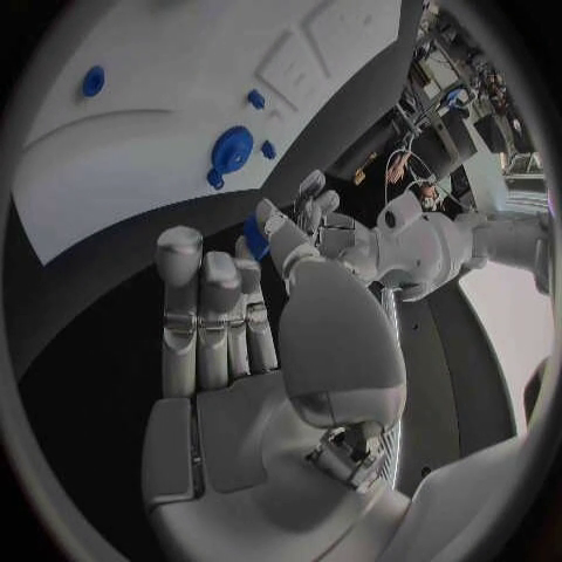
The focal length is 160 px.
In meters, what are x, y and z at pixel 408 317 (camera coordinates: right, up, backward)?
(1.966, -0.438, -1.844)

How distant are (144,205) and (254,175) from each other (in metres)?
0.204

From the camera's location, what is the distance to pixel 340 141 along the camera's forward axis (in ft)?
1.326

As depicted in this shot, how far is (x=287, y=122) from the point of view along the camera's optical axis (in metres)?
0.202

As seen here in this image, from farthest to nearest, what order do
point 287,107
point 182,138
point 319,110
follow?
point 319,110 > point 287,107 > point 182,138

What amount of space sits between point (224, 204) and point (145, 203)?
17.9cm

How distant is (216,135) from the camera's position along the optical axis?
0.144m

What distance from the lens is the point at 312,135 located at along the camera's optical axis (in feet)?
0.954

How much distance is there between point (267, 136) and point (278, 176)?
0.166 m

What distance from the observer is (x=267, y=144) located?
212 mm

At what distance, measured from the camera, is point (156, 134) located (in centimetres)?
9.1

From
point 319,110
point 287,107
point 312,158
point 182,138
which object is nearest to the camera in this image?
point 182,138

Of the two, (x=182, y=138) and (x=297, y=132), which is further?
(x=297, y=132)

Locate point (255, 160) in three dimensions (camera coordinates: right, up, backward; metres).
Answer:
(-0.035, 0.167, -0.243)

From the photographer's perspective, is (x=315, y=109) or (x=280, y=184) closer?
(x=315, y=109)

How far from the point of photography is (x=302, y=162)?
1.272 feet

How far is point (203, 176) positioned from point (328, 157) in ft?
1.553

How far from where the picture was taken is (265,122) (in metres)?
0.176

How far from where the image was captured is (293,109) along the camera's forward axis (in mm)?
182

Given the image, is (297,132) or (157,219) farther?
(297,132)

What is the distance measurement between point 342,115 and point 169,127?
1.210ft

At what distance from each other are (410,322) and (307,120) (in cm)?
254.0

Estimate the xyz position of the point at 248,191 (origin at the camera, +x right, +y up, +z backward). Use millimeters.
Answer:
(-61, 163, -334)
